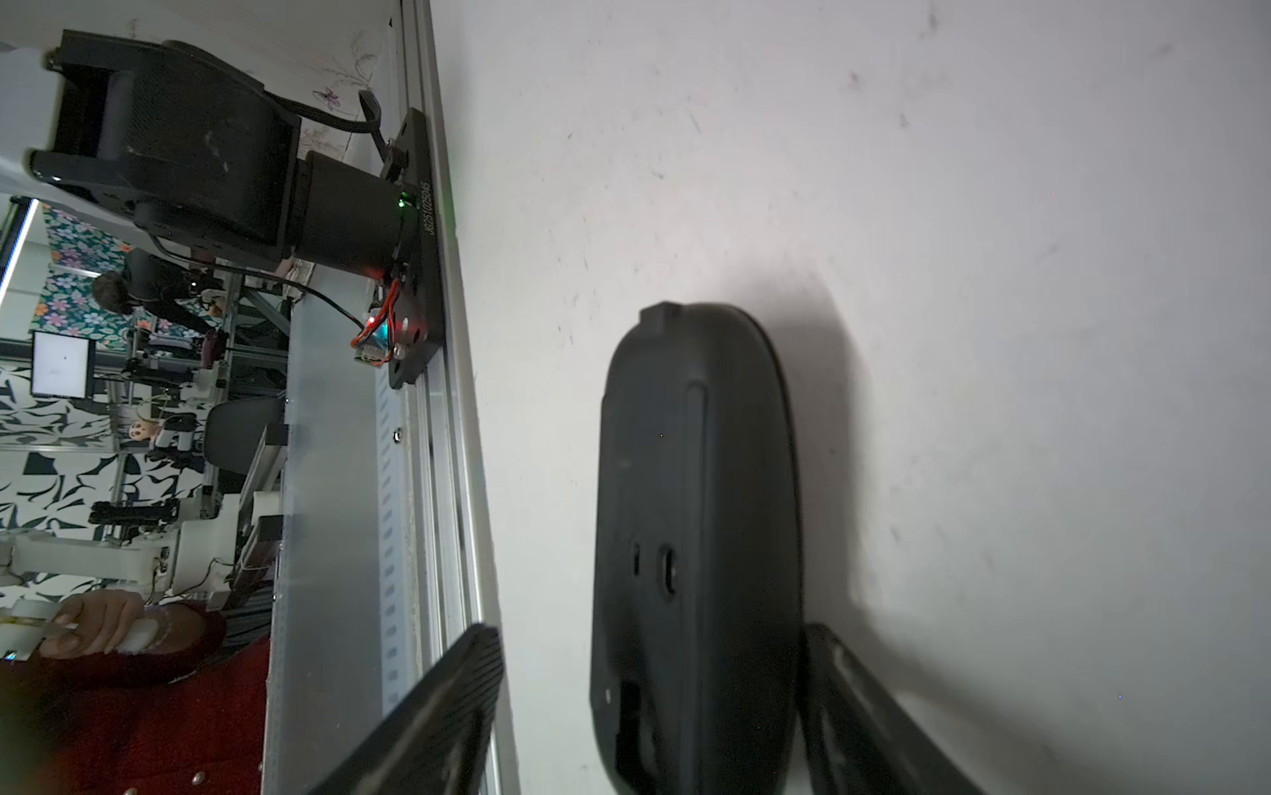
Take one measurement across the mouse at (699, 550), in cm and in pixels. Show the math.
Real size ≈ 4.7 cm
Opposite edges: (595, 546), (802, 554)
Size in pixels = √((802 - 595)² + (554 - 546)²) = 207 px
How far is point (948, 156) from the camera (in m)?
0.081
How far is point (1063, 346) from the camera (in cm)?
6.9
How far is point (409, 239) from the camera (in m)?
0.277
